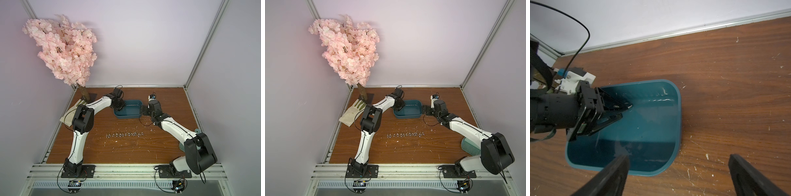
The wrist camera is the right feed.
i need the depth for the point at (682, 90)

I'd say 29.1 cm.

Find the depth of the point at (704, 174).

The depth is 19.5 cm.

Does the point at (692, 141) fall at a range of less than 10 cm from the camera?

no

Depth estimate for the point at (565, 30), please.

That's 52.2 cm.

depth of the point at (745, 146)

The camera is 18.8 cm from the point at (745, 146).

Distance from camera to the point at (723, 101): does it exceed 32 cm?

no

